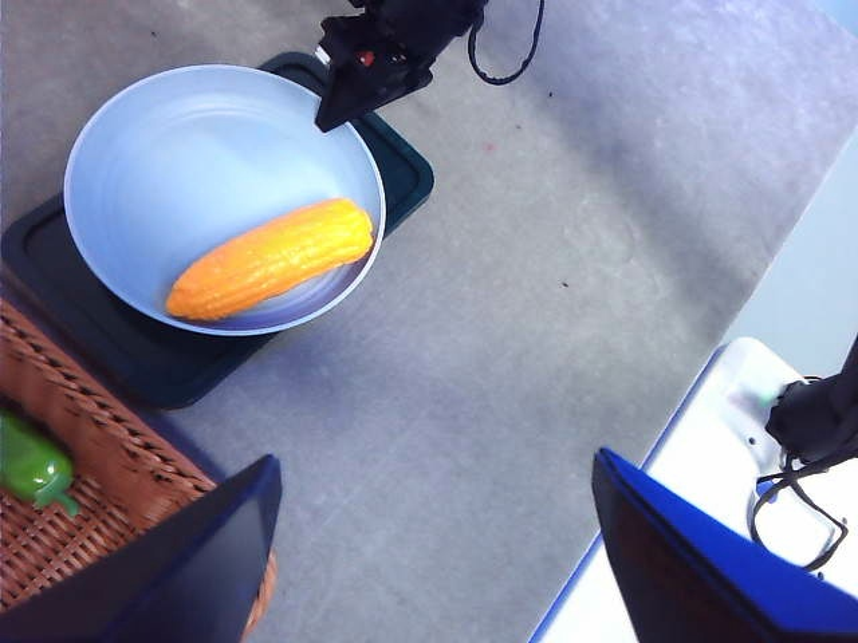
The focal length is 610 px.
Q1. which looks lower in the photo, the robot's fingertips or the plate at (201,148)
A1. The robot's fingertips are lower in the photo.

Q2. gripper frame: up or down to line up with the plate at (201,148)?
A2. The gripper should go up.

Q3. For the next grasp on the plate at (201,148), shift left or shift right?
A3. Easy: left.

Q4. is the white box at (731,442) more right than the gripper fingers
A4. Yes

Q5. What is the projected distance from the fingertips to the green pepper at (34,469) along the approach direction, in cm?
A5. About 16.4 cm along the axis.

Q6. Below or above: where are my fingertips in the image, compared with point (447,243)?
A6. The fingertips appear below point (447,243) in the image.

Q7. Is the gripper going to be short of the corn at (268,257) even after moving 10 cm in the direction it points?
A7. Yes

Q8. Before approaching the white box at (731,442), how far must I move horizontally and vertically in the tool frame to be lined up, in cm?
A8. You'd move 22.9 cm right and 18.7 cm down.

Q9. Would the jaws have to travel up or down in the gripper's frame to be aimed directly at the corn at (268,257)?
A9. It's down in the gripper's frame.

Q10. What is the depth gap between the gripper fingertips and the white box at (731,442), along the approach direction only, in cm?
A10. About 31.3 cm along the axis.

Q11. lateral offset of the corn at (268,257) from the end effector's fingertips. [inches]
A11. Estimate: 4.4 in left.

